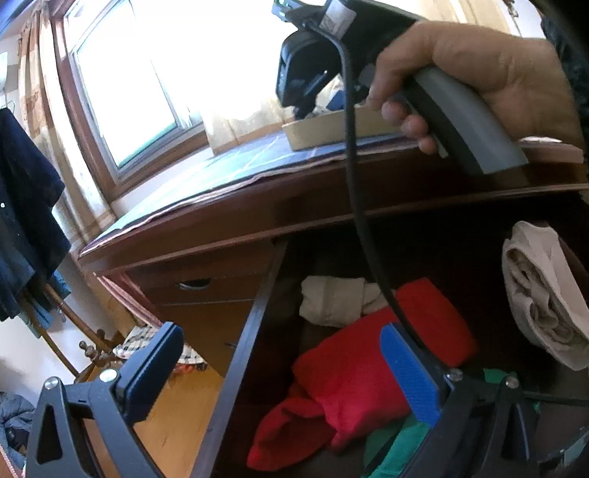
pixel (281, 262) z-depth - 21cm
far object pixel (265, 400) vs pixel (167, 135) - Pixel (167, 135)
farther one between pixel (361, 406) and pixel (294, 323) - Pixel (294, 323)
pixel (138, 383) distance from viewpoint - 6cm
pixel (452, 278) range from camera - 22cm
